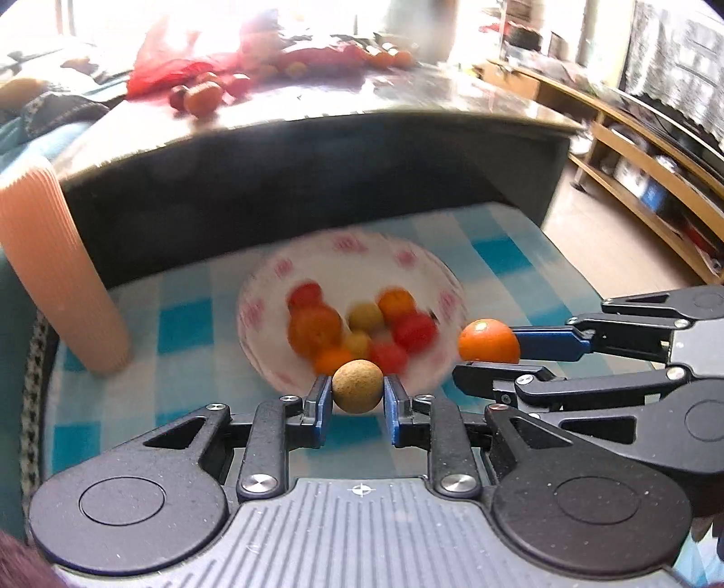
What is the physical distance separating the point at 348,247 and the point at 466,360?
18.7cm

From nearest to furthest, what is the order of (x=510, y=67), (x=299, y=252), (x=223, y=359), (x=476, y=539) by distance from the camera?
(x=476, y=539), (x=223, y=359), (x=299, y=252), (x=510, y=67)

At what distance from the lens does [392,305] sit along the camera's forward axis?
267 mm

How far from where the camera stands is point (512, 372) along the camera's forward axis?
139mm

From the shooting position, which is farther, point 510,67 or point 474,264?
point 510,67

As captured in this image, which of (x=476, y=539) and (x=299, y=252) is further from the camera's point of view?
(x=299, y=252)

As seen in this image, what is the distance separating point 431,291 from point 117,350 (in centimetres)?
28.3

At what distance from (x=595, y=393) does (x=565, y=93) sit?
1738 millimetres

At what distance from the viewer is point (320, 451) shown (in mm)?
218

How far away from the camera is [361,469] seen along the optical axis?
0.210 metres

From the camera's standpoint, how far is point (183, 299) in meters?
0.301

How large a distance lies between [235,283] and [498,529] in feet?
1.027

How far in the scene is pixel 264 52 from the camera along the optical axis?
464 millimetres

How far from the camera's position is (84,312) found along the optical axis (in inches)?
7.53

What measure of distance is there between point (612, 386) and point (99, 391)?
348 millimetres

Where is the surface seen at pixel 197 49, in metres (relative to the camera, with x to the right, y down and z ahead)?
(-0.320, -0.501, 0.460)

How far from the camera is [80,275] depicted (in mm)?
179

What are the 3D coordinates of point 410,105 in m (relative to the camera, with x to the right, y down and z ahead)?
(0.045, -0.188, 0.275)

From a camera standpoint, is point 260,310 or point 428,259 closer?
point 260,310

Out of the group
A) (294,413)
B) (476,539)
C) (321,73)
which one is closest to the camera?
(476,539)

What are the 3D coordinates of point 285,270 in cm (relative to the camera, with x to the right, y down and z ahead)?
(-7.0, -3.3, 30.1)

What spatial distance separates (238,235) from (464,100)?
292mm

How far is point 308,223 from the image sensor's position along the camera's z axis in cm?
34.3
